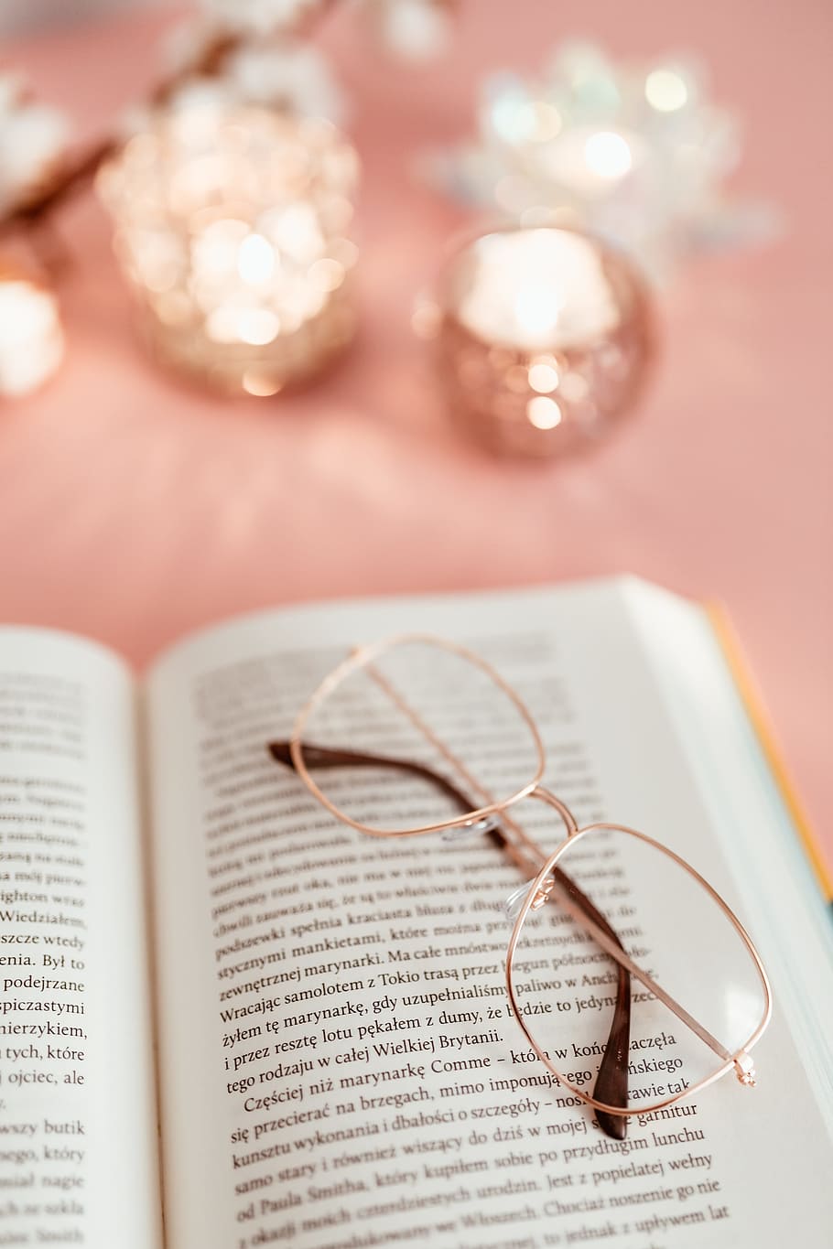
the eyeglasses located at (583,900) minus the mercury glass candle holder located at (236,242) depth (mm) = -95
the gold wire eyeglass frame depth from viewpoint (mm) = 460
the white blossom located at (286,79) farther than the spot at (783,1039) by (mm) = 149
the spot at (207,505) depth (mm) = 557
